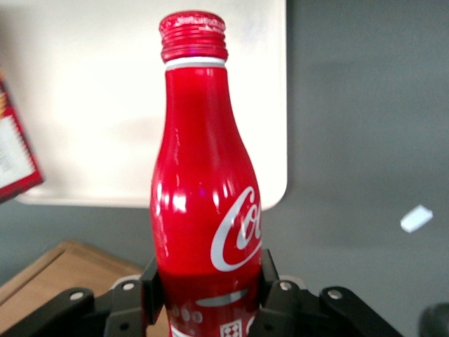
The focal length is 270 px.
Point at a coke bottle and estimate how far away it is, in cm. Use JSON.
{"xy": [205, 203], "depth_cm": 9.9}
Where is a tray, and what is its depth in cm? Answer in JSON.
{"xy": [83, 66], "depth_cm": 29.4}
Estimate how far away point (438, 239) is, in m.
0.295
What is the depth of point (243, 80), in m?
0.271
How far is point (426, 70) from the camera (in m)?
0.243
